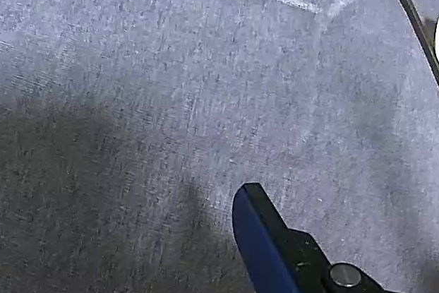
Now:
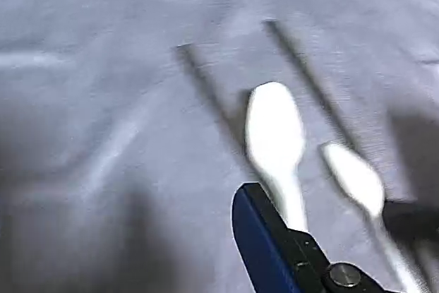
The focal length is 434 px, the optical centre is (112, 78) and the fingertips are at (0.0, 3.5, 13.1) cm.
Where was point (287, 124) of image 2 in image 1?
out of view
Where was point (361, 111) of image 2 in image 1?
out of view
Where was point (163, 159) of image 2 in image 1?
[374, 20]
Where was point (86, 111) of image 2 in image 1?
out of view
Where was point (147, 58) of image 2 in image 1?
out of view
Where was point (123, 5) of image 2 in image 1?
out of view
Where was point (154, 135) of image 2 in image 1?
[369, 5]
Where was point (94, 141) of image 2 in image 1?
out of view
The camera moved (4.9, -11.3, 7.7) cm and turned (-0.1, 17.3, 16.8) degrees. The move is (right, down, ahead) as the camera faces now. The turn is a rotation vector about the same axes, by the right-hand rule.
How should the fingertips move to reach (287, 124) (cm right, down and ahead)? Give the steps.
In image 1: out of view, so can't triangulate
Estimated depth ~ 21.5 cm
Right of the camera ~ 9.2 cm
Down from the camera ~ 2.4 cm
Offset = (right, down, depth) - fingertips = (9.2, 2.4, 21.5) - (0.0, 3.5, 13.1) = (9.2, -1.1, 8.4) cm
If I closed now, would that point be between the fingertips? no
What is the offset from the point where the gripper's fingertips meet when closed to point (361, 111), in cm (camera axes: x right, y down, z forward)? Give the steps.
In image 1: out of view, so can't triangulate
Estimated depth ~ 25.1 cm
Right of the camera ~ 16.3 cm
Down from the camera ~ 2.1 cm
Offset = (right, down, depth) - fingertips = (16.3, 2.1, 25.1) - (0.0, 3.5, 13.1) = (16.3, -1.4, 12.0) cm
If I closed now, would that point be between the fingertips? no
